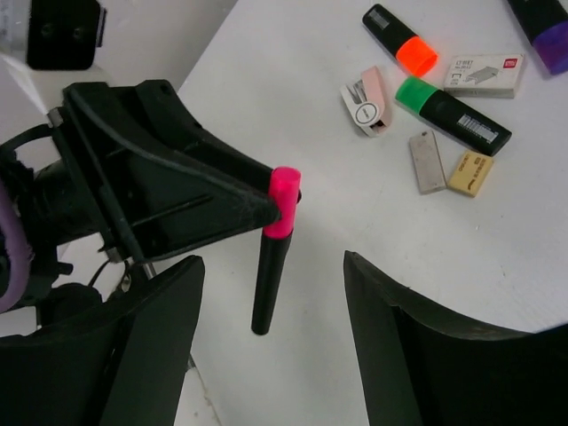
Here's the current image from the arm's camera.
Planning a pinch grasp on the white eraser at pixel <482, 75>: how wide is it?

3.3 cm

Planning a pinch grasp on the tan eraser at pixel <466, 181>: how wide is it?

2.2 cm

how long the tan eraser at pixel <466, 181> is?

3.3 cm

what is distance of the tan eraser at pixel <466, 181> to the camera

27.8 cm

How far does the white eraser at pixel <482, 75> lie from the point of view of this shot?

28.4 cm

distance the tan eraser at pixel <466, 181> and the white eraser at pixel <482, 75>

8.9 cm

